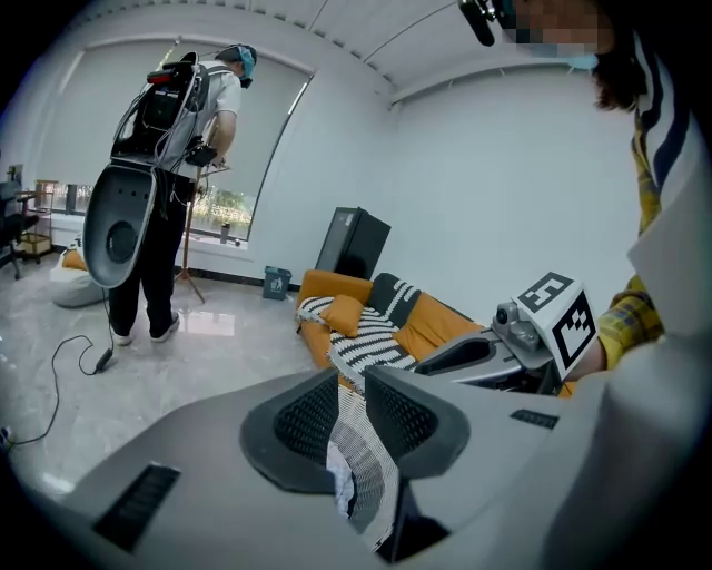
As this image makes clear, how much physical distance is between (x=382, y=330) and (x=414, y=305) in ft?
0.806

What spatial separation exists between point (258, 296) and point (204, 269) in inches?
24.77

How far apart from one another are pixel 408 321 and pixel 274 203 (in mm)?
1557

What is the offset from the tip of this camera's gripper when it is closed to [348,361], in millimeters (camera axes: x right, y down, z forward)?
(-12, 242, 513)

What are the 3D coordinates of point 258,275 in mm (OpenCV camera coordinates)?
(-966, -109, 1653)

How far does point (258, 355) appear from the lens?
0.892 m

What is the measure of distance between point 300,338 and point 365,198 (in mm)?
1622

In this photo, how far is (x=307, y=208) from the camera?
160.9 centimetres

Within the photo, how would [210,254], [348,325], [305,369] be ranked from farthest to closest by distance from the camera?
[210,254], [305,369], [348,325]

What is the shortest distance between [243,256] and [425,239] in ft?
5.439

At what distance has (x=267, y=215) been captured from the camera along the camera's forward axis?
1466mm

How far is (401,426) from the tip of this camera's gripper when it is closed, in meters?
0.049

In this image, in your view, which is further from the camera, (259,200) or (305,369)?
(259,200)

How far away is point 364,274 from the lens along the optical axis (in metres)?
1.501

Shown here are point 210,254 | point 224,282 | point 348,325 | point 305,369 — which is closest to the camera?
point 348,325

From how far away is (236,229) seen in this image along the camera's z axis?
4.951ft

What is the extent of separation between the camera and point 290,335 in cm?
119.5

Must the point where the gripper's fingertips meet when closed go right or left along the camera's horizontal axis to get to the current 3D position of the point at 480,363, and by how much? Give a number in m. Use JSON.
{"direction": "right", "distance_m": 0.118}

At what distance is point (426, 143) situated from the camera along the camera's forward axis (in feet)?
3.881

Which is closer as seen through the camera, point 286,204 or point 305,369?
point 305,369

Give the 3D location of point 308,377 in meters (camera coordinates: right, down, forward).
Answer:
(-0.023, 0.052, 0.087)

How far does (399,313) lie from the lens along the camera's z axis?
1111 millimetres

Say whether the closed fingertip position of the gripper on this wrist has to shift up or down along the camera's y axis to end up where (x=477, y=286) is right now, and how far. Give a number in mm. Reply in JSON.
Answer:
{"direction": "up", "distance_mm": 48}

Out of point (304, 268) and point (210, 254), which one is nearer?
point (210, 254)

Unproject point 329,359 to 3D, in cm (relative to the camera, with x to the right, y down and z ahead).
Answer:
(-8.1, 29.8, 64.8)

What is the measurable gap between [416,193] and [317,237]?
1078 millimetres

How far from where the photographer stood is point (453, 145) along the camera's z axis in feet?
3.214
